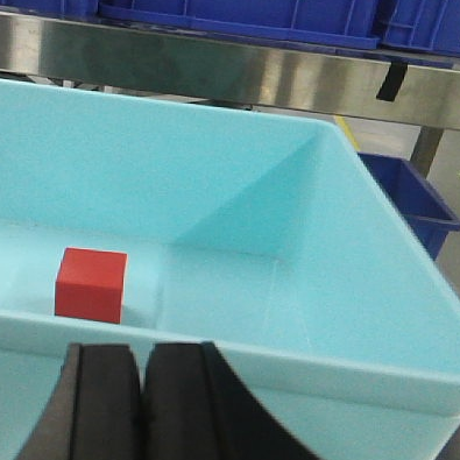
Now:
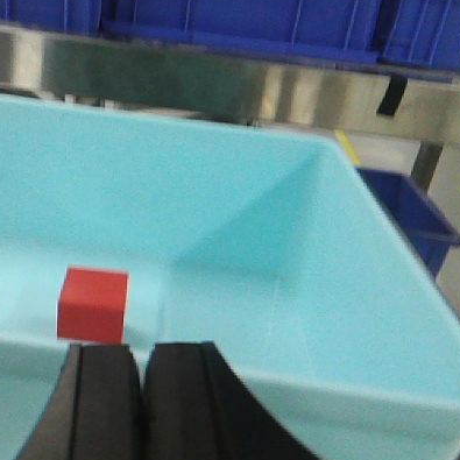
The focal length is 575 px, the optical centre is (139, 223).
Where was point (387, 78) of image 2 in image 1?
[387, 64]
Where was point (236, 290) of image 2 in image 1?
[235, 273]
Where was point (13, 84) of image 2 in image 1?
[10, 70]
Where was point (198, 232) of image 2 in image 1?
[196, 215]
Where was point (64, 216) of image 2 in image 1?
[62, 199]
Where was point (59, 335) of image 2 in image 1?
[57, 314]
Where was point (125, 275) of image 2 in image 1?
[123, 256]
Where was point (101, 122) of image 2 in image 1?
[99, 105]
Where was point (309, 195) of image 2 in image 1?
[308, 177]
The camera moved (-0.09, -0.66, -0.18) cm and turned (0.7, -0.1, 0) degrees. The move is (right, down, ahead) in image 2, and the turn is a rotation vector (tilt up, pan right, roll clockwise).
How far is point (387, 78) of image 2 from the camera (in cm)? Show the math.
Same point in image 1: (387, 64)
Lens distortion: small
Without the rotation = (387, 64) rotated by (-0.7, 0.1, 0) degrees = (387, 71)
Shift in y = 71 - 78 = -7 px, too small to triangulate
Estimated depth ~ 56.6 cm
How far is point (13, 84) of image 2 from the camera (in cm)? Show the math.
Same point in image 1: (10, 70)
Lens distortion: small
Without the rotation = (10, 70) rotated by (-0.7, 0.1, 0) degrees = (11, 78)
Shift in y = 78 - 84 = -6 px, too small to triangulate
Estimated depth ~ 60.4 cm
